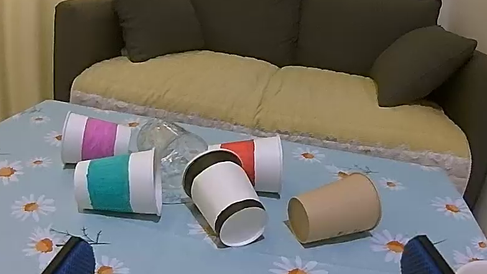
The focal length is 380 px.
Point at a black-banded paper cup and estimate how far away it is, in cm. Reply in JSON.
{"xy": [216, 182], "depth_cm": 38.3}
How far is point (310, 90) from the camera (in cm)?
107.2
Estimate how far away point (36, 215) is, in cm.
37.1
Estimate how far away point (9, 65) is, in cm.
105.7
